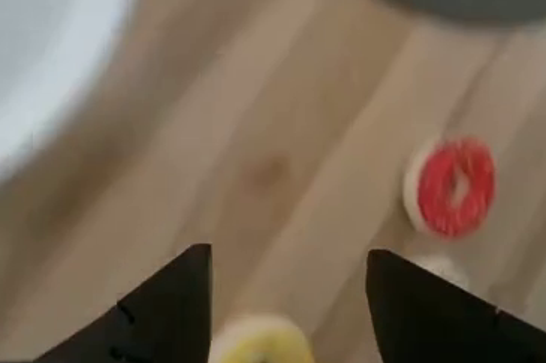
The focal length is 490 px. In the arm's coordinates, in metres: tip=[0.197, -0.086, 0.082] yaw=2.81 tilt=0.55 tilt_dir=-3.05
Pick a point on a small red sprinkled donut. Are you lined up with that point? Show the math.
Small red sprinkled donut: at (449, 178)
Where the gripper would land: (161, 203)
Gap right in the image ≈ 0.167 m
Gap up in the image ≈ 0.000 m
Image right, in the arm's axes = (cos(yaw), sin(yaw)) = (cos(2.81), sin(2.81)) = (-0.946, 0.326)
Image up, in the arm's axes = (-sin(yaw), cos(yaw)) = (-0.326, -0.946)
Move = gap right × image right + gap up × image up = 0.167 × (-0.946, 0.326) + 0.000 × (-0.326, -0.946) = (-0.158, 0.054) m
Target = tip + move = (0.197, -0.086) + (-0.158, 0.054) = (0.039, -0.032) m
Distance to move = √((-0.158)² + 0.054²) = 0.167 m
Lined up (within 0.02 m)? 0.167 ≥ 0.02, so no
